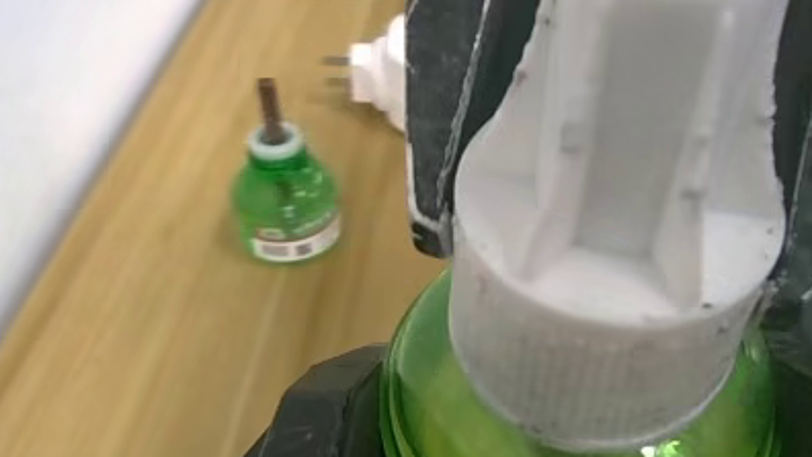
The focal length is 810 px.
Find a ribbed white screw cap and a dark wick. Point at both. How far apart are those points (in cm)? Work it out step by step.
Ribbed white screw cap: pixel (610, 410), depth ~ 6.5 cm
Dark wick: pixel (269, 105), depth ~ 30.8 cm
Offset in the image plane ~ 12.4 cm
Depth offset = 30.8 - 6.5 = 24.3 cm
Total distance = sqrt(offset in the image plane**2 + depth offset**2) = sqrt(12.4**2 + 24.3**2) = 27.3 cm
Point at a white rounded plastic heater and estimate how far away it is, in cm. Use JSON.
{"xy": [382, 66], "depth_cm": 40.4}
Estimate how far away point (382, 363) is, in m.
0.084
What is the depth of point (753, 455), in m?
0.078
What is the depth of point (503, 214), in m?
0.061
